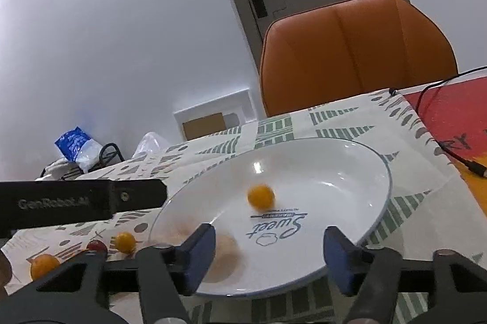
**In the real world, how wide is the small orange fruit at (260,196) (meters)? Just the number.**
0.025

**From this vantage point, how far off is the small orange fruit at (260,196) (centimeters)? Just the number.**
30.2

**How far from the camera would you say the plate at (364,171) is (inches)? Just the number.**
10.7

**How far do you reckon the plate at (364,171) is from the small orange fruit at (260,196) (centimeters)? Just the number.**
9.7

